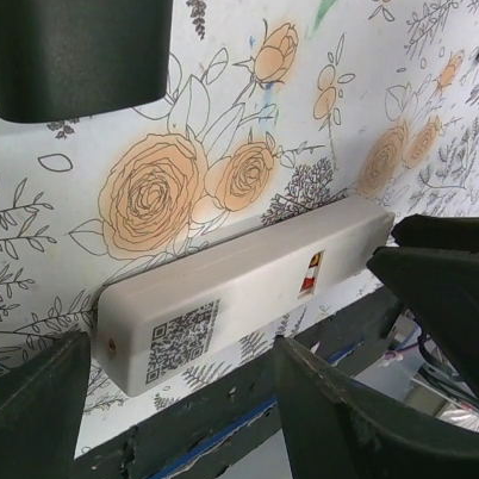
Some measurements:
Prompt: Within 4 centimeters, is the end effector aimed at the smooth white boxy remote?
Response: Yes.

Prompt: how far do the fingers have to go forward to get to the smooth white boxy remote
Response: Around 2.0 centimeters.

